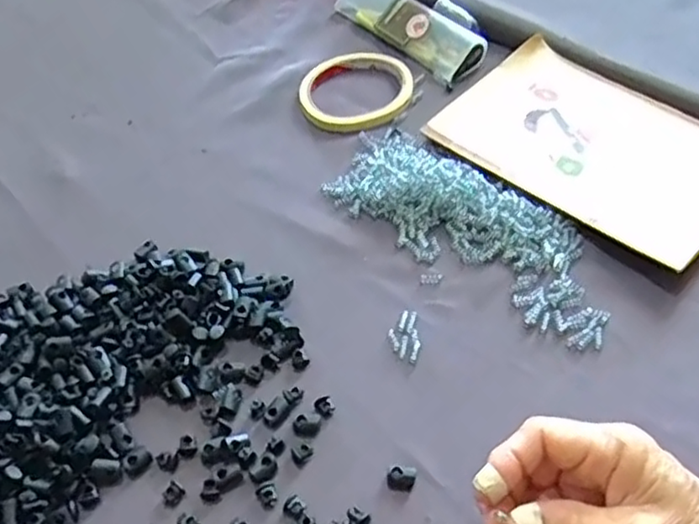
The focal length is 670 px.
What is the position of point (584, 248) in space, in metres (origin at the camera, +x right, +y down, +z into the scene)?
(0.153, -0.008, 0.439)

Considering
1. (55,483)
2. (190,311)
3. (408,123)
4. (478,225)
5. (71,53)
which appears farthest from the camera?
(71,53)

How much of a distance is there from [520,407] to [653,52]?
369mm

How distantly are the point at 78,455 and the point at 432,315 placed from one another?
0.215 meters

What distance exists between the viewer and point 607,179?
0.469 metres

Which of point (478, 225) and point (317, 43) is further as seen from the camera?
point (317, 43)

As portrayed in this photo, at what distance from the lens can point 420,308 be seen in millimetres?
420

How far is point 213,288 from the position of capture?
422 millimetres

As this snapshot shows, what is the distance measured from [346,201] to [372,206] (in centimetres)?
2.1

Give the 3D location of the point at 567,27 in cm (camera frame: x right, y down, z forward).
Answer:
(19.1, -20.6, 59.1)

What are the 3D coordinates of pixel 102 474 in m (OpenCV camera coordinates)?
(-0.130, 0.111, 0.355)

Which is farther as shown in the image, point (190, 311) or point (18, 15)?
point (18, 15)

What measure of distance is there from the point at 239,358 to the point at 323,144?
0.650 feet

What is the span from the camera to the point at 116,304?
1.367 feet

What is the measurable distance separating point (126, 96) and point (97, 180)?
0.096 metres

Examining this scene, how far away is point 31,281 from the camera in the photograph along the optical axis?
1.466 feet

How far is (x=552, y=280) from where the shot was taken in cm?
42.6

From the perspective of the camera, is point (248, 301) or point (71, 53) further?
point (71, 53)

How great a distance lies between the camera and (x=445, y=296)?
16.78 inches

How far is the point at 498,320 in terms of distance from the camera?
413mm

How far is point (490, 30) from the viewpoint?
1.962ft

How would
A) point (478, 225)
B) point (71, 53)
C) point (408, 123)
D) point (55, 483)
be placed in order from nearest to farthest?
point (55, 483), point (478, 225), point (408, 123), point (71, 53)

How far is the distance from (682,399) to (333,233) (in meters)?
0.237
